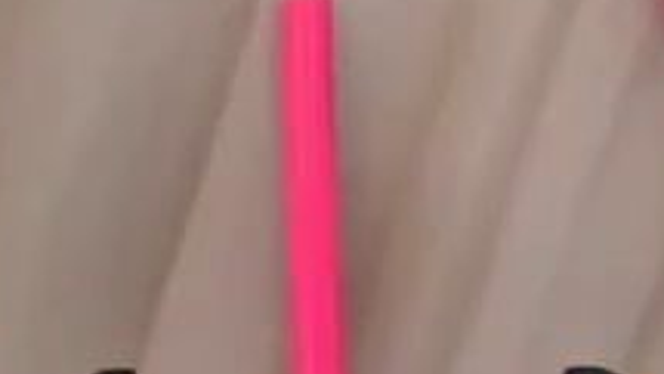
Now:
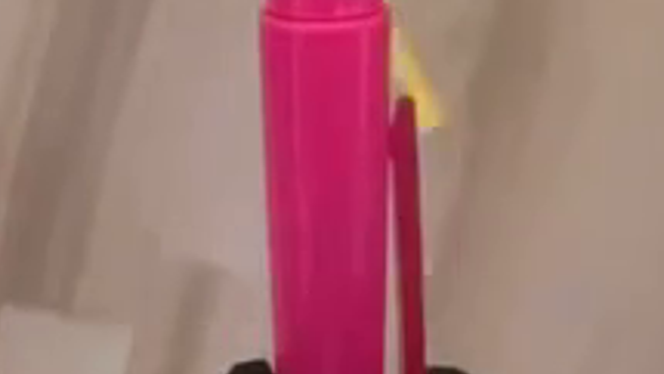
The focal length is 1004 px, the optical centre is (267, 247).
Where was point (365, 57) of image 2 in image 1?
moved
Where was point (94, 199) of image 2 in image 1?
out of view
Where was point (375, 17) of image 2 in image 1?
moved
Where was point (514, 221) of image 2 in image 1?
out of view
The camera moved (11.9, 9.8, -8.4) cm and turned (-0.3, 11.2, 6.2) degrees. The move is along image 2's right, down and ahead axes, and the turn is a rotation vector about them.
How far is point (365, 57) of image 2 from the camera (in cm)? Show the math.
Match in image 1: it moved, so can't triangulate
Estimated depth ≈ 8.5 cm
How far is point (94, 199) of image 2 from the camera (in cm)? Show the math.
Match in image 1: out of view, so can't triangulate
Estimated depth ≈ 30.4 cm
